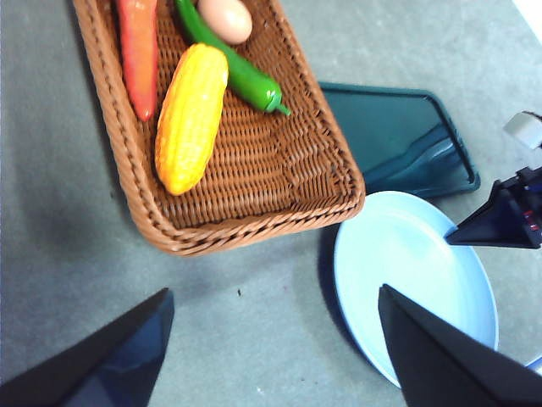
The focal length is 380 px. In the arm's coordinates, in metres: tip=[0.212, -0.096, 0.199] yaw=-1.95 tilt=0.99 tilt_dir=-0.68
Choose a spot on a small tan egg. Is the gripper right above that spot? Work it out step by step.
Small tan egg: pixel (224, 19)
Where the gripper would land: (169, 380)
Gap right in the picture ≈ -0.006 m, ignoring height (the point only appears right of the landing spot because of the viewpoint)
Gap up in the picture ≈ 0.322 m
Picture right, in the arm's axes = (cos(yaw), sin(yaw)) = (cos(-1.95), sin(-1.95)) = (-0.370, -0.929)
Picture up, in the arm's axes = (-sin(yaw), cos(yaw)) = (0.929, -0.370)
Move = gap right · picture right + gap up · picture up = -0.006 · (-0.370, -0.929) + 0.322 · (0.929, -0.370) = (0.301, -0.114) m
New position = tip + move = (0.212, -0.096) + (0.301, -0.114) = (0.513, -0.210) m
Length of the move = √(0.301² + (-0.114)²) = 0.322 m
Lined up (within 0.02 m)? 0.322 ≥ 0.02, so no
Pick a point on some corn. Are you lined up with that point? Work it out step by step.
Corn: pixel (192, 116)
Where the gripper would land: (169, 380)
Gap right in the picture ≈ -0.022 m, ignoring height (the point only appears right of the landing spot because of the viewpoint)
Gap up in the picture ≈ 0.179 m
Picture right, in the arm's axes = (cos(yaw), sin(yaw)) = (cos(-1.95), sin(-1.95)) = (-0.370, -0.929)
Picture up, in the arm's axes = (-sin(yaw), cos(yaw)) = (0.929, -0.370)
Move = gap right · picture right + gap up · picture up = -0.022 · (-0.370, -0.929) + 0.179 · (0.929, -0.370) = (0.174, -0.046) m
New position = tip + move = (0.212, -0.096) + (0.174, -0.046) = (0.386, -0.142) m
Length of the move = √(0.174² + (-0.046)²) = 0.180 m
Lined up (within 0.02 m)? 0.180 ≥ 0.02, so no
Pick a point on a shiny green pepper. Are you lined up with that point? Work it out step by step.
Shiny green pepper: pixel (236, 69)
Where the gripper would land: (169, 380)
Gap right in the picture ≈ 0.013 m
Gap up in the picture ≈ 0.267 m
Picture right, in the arm's axes = (cos(yaw), sin(yaw)) = (cos(-1.95), sin(-1.95)) = (-0.370, -0.929)
Picture up, in the arm's axes = (-sin(yaw), cos(yaw)) = (0.929, -0.370)
Move = gap right · picture right + gap up · picture up = 0.013 · (-0.370, -0.929) + 0.267 · (0.929, -0.370) = (0.243, -0.111) m
New position = tip + move = (0.212, -0.096) + (0.243, -0.111) = (0.455, -0.207) m
Length of the move = √(0.243² + (-0.111)²) = 0.267 m
Lined up (within 0.02 m)? 0.267 ≥ 0.02, so no
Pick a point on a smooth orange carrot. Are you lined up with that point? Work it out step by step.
Smooth orange carrot: pixel (138, 52)
Where the gripper would land: (169, 380)
Gap right in the picture ≈ -0.073 m
Gap up in the picture ≈ 0.234 m
Picture right, in the arm's axes = (cos(yaw), sin(yaw)) = (cos(-1.95), sin(-1.95)) = (-0.370, -0.929)
Picture up, in the arm's axes = (-sin(yaw), cos(yaw)) = (0.929, -0.370)
Move = gap right · picture right + gap up · picture up = -0.073 · (-0.370, -0.929) + 0.234 · (0.929, -0.370) = (0.244, -0.019) m
New position = tip + move = (0.212, -0.096) + (0.244, -0.019) = (0.456, -0.115) m
Length of the move = √(0.244² + (-0.019)²) = 0.245 m
Lined up (within 0.02 m)? 0.245 ≥ 0.02, so no
